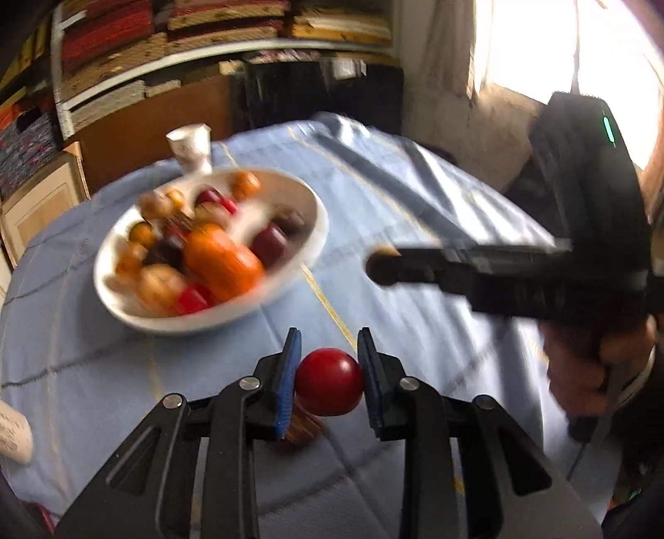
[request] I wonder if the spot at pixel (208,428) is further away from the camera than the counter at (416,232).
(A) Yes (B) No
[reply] B
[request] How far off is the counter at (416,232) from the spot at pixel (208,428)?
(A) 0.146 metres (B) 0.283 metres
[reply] B
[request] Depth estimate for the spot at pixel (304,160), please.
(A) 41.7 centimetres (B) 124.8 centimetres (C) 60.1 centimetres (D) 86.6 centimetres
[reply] A
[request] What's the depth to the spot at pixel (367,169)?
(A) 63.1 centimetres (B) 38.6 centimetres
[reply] B
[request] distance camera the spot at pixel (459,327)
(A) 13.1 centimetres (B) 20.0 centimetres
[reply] B
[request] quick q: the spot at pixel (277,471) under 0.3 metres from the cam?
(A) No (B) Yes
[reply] B
